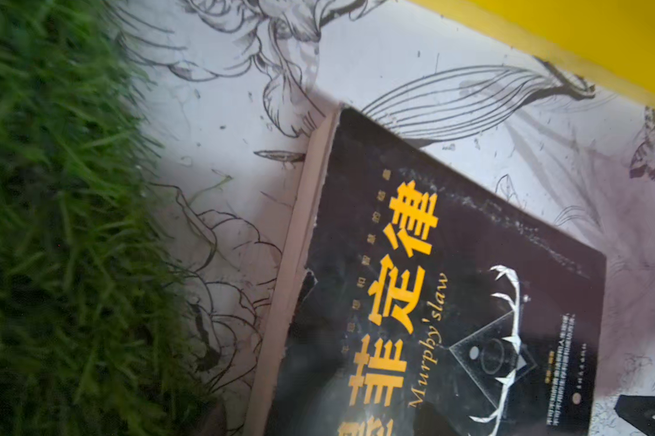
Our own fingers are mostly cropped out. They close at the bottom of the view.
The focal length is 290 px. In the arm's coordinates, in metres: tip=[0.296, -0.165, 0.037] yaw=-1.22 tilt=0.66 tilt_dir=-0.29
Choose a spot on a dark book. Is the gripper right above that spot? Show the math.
Dark book: pixel (439, 299)
Spot straight below the gripper: (302, 405)
Error right in the image ≈ 0.066 m
Error up in the image ≈ 0.032 m
Image right, in the arm's axes = (cos(yaw), sin(yaw)) = (cos(-1.22), sin(-1.22)) = (0.344, -0.939)
Image up, in the arm's axes = (-sin(yaw), cos(yaw)) = (0.939, 0.344)
Move = error right × image right + error up × image up = 0.066 × (0.344, -0.939) + 0.032 × (0.939, 0.344) = (0.053, -0.051) m
New position = tip + move = (0.296, -0.165) + (0.053, -0.051) = (0.349, -0.216) m
Distance to move = √(0.053² + (-0.051)²) = 0.074 m
Lined up (within 0.02 m)? 0.074 ≥ 0.02, so no
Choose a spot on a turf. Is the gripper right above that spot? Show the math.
Turf: pixel (55, 391)
Spot straight below the gripper: (302, 405)
Error right in the image ≈ -0.065 m
Error up in the image ≈ 0.020 m
Image right, in the arm's axes = (cos(yaw), sin(yaw)) = (cos(-1.22), sin(-1.22)) = (0.344, -0.939)
Image up, in the arm's axes = (-sin(yaw), cos(yaw)) = (0.939, 0.344)
Move = error right × image right + error up × image up = -0.065 × (0.344, -0.939) + 0.020 × (0.939, 0.344) = (-0.004, 0.068) m
New position = tip + move = (0.296, -0.165) + (-0.004, 0.068) = (0.292, -0.097) m
Distance to move = √((-0.004)² + 0.068²) = 0.068 m
Lined up (within 0.02 m)? 0.068 ≥ 0.02, so no
